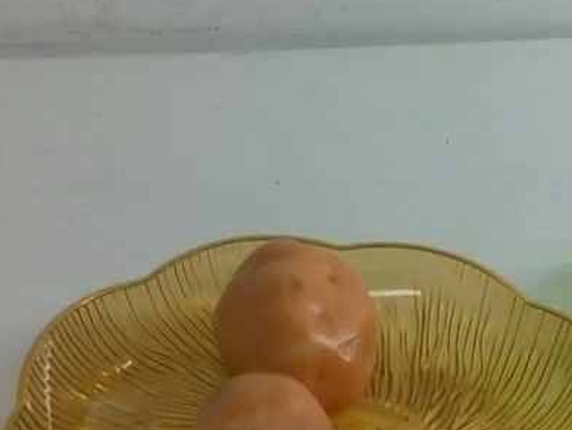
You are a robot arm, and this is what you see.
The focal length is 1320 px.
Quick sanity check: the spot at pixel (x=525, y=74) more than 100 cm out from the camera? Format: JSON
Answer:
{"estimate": false}
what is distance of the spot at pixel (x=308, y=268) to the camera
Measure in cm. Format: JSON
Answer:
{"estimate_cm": 51.9}
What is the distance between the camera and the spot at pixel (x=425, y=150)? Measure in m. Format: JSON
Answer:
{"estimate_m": 0.764}
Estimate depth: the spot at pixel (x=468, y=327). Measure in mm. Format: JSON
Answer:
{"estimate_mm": 559}
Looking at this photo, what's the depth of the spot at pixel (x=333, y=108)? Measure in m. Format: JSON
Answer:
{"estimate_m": 0.799}
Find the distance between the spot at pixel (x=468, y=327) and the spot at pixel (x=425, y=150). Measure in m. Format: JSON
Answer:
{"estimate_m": 0.222}
